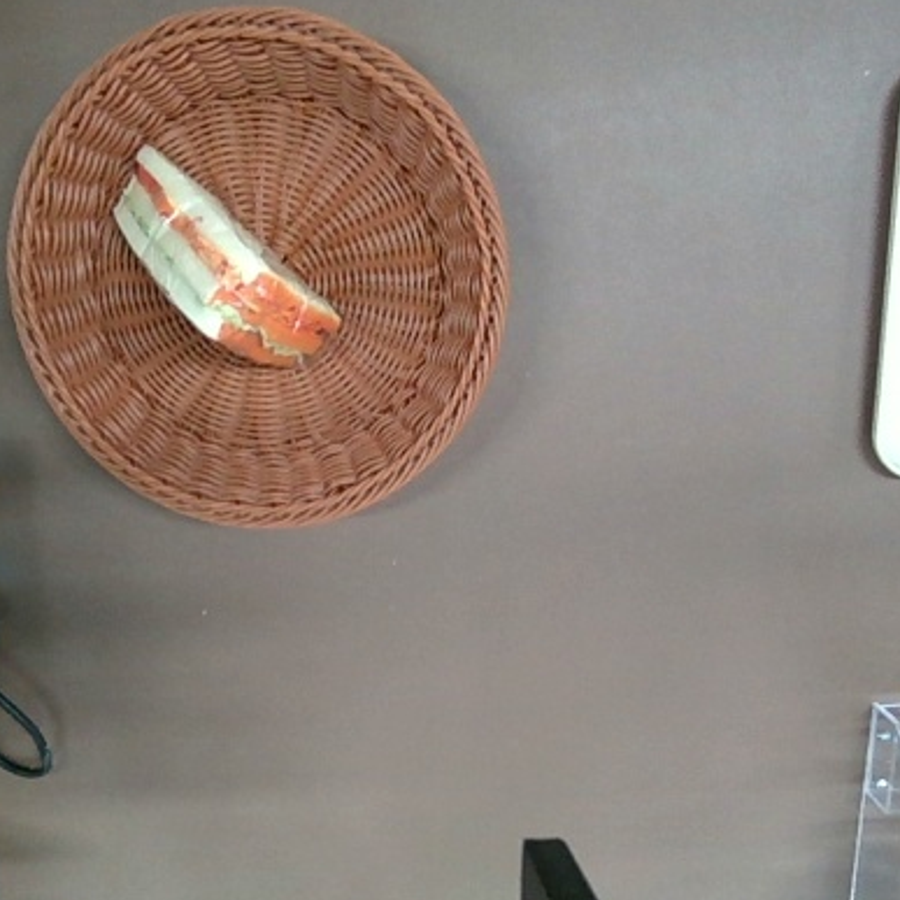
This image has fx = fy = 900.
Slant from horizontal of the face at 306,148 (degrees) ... 8°
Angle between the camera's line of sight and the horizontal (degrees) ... 79°
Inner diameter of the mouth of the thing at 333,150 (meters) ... 0.271 meters
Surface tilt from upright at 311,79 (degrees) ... 38°
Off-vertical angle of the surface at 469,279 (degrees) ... 37°
